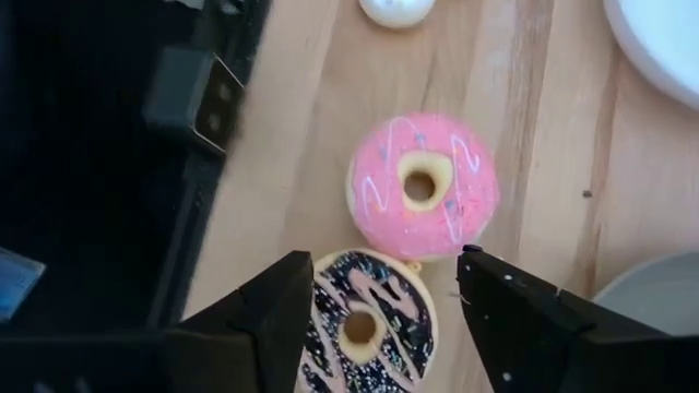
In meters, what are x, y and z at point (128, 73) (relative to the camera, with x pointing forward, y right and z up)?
(0.270, -0.172, 0.096)

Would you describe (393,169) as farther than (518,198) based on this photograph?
No

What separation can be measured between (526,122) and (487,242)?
7.8cm

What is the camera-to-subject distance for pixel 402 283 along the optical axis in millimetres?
173

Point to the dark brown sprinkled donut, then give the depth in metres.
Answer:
[366,323], 0.176 metres

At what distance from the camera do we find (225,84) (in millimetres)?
186

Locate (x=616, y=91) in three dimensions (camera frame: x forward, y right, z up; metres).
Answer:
(0.219, 0.166, 0.067)

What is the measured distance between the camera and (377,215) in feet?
0.59

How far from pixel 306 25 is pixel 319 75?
36 millimetres

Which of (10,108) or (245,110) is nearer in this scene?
(245,110)

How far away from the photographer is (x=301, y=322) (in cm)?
8.7

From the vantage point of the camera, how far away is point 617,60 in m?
0.22

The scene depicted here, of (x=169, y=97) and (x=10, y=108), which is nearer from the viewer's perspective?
(x=169, y=97)

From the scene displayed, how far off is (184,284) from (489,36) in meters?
0.24

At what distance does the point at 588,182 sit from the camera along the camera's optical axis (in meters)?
0.21

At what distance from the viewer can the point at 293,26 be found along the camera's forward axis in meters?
0.23

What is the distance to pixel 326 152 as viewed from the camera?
21.3 cm

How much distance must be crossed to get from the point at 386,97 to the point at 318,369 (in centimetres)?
15.7
